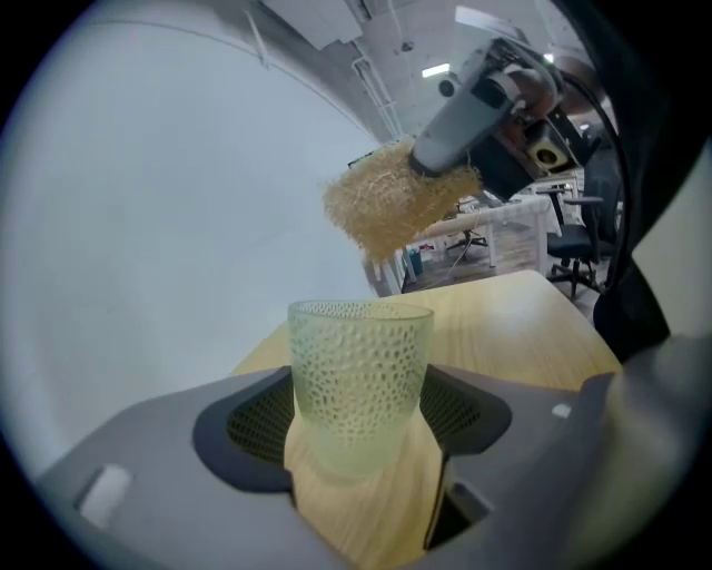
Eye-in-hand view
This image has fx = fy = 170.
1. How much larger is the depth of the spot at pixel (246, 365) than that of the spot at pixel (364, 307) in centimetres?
20.9 cm
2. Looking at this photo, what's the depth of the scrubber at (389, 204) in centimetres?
9.9 cm
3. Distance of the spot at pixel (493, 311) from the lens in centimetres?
20.3 cm
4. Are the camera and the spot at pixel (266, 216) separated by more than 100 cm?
no
